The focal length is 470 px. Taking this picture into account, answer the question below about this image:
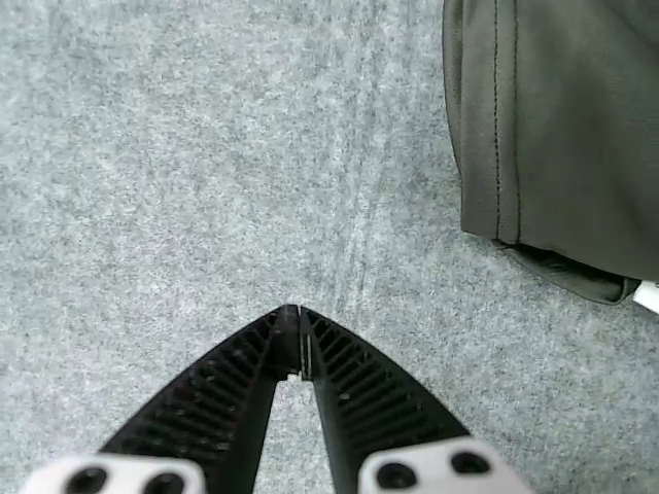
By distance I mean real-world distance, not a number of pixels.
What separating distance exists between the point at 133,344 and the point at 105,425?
0.05 meters

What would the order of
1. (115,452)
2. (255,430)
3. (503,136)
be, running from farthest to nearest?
(503,136), (255,430), (115,452)

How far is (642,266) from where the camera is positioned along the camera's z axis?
16.9cm

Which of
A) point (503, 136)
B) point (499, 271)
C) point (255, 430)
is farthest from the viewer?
point (499, 271)

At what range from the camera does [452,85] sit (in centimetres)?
17.7

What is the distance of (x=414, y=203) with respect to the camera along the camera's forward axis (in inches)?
7.52

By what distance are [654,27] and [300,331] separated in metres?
0.15

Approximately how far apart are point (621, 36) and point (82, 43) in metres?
0.20

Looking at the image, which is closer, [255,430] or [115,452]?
[115,452]

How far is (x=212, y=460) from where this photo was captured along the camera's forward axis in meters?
0.08

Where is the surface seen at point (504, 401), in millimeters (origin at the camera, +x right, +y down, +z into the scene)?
(80, 69, 202)

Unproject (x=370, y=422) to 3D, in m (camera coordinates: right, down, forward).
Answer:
(0.010, 0.033, 0.087)

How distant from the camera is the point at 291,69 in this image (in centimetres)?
18.7

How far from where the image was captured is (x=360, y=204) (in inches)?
7.64

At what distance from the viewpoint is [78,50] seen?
0.20 meters

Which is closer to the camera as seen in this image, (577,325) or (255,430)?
(255,430)

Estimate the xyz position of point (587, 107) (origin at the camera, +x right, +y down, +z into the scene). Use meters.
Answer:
(0.091, -0.045, 0.158)

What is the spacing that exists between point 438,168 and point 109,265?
0.496ft

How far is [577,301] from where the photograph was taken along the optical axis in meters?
0.19

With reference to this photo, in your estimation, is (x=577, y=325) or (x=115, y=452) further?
(x=577, y=325)

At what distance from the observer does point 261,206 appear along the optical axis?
200 mm

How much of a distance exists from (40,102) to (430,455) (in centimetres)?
21.0
